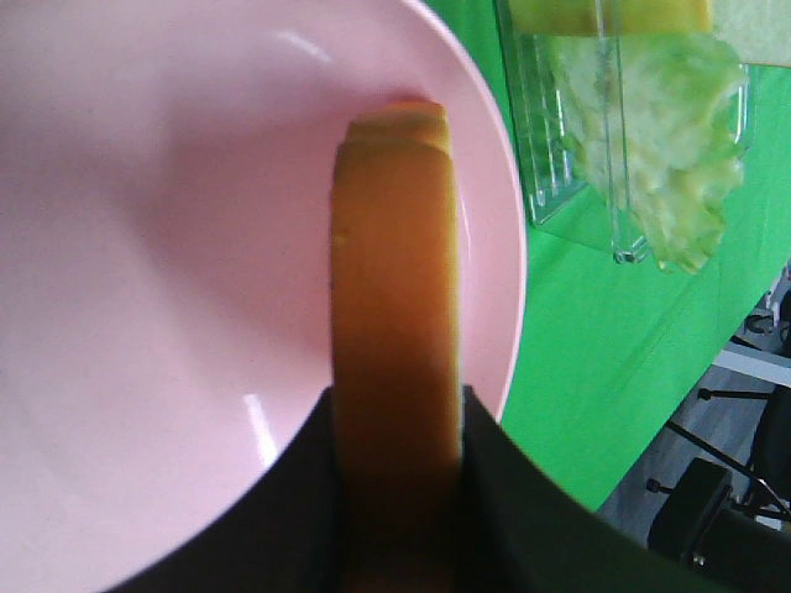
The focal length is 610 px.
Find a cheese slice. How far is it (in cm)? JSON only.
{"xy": [397, 386], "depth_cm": 8.4}
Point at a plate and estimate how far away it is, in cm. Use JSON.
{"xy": [174, 129], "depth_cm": 14.8}
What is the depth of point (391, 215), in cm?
8.4
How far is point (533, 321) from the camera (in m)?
0.299
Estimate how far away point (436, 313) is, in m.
0.084
